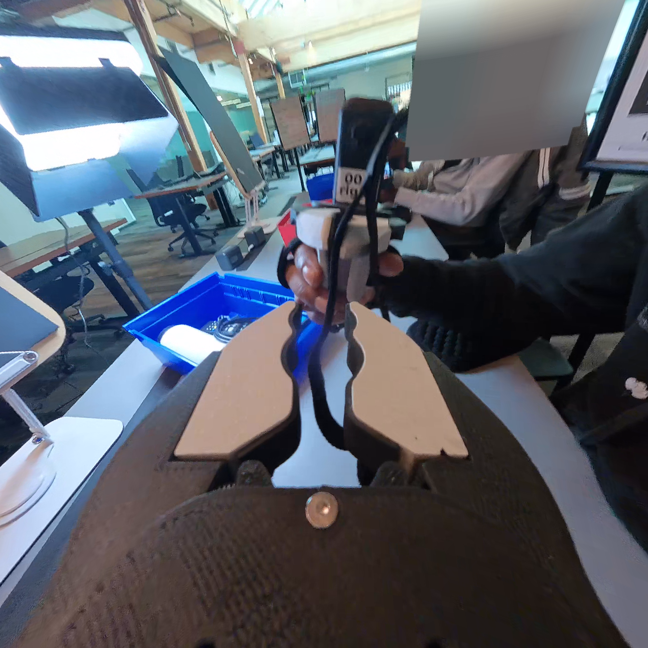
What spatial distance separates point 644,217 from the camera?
0.27 m

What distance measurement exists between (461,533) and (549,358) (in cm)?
54.0

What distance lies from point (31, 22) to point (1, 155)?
6449mm

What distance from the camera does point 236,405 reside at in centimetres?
7.4

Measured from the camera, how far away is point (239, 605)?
0.129ft

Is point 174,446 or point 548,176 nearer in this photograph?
point 174,446

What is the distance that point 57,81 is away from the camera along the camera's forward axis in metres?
0.32

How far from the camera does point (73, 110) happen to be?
321 millimetres

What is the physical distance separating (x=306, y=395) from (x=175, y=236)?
15.263 ft

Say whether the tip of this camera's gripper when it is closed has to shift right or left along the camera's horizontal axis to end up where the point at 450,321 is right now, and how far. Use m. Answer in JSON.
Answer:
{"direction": "right", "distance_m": 0.173}

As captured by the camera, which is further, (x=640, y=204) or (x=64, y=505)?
(x=64, y=505)

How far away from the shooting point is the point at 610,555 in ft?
0.74

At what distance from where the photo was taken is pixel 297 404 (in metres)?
0.08

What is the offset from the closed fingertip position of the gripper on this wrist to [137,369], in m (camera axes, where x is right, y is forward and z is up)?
(-0.374, 0.403, -0.101)

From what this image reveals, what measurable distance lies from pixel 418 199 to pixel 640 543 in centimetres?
96.0

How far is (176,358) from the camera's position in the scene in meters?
0.41

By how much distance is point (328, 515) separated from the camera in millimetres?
52

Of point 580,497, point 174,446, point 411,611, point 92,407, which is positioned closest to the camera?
point 411,611

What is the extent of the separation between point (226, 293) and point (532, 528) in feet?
2.11

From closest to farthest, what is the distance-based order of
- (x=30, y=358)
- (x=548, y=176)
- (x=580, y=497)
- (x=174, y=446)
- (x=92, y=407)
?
(x=174, y=446) → (x=580, y=497) → (x=30, y=358) → (x=92, y=407) → (x=548, y=176)

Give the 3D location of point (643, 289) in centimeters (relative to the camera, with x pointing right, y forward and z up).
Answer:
(31.5, 26.8, 3.4)

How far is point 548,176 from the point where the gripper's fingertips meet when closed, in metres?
1.05

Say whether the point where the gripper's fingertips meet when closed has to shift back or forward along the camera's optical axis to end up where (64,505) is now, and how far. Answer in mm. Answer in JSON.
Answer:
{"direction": "forward", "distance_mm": 203}

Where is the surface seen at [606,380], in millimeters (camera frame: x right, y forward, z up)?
(296, 285, -60)

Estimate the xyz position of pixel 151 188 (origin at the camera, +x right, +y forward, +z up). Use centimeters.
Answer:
(-200.6, 316.6, 157.8)

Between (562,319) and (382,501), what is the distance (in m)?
0.41
